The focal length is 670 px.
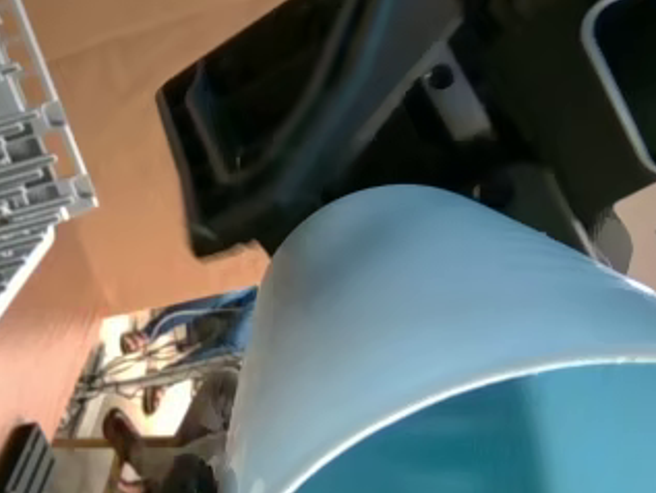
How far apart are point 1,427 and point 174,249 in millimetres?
402

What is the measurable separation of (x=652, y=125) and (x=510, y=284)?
0.081 meters

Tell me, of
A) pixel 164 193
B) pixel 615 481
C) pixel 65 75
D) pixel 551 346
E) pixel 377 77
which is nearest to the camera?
pixel 551 346

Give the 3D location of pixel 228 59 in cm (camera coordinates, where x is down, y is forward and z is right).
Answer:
(-3.7, 13.2, -2.0)

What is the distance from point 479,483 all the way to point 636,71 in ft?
0.291

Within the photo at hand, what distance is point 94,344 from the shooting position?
94.3cm

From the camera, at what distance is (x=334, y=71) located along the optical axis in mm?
101

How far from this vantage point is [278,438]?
0.253 ft

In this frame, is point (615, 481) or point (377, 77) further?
point (615, 481)

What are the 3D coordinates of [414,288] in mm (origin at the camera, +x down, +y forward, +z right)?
(6, 92, 11)

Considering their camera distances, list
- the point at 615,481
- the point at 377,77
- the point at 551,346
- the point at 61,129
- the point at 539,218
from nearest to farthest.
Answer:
the point at 551,346
the point at 377,77
the point at 615,481
the point at 539,218
the point at 61,129

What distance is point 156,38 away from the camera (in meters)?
0.862

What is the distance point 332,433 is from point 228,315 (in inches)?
135.23

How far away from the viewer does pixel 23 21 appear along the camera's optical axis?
70.6cm

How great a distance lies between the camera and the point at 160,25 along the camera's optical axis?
0.856 meters

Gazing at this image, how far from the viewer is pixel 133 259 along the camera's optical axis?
0.998 meters

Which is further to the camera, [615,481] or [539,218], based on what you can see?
[539,218]

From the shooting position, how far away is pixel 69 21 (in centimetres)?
84.3

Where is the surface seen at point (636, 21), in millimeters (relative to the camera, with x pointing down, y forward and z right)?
(-43, 141, 58)

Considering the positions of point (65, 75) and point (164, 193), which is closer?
point (65, 75)

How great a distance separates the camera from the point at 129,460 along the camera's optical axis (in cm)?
222.0

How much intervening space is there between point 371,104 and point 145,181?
0.888 meters

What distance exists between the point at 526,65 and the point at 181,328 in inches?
133.80
